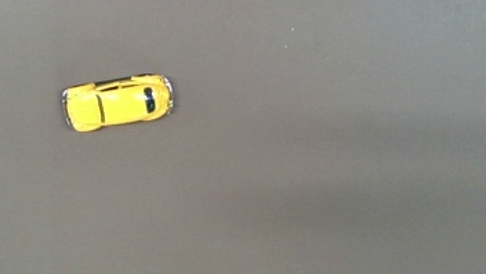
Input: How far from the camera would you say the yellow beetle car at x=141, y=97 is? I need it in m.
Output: approx. 0.532 meters
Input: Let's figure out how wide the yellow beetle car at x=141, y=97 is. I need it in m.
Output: approx. 0.047 meters
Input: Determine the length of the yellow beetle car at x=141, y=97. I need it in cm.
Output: approx. 11.3 centimeters
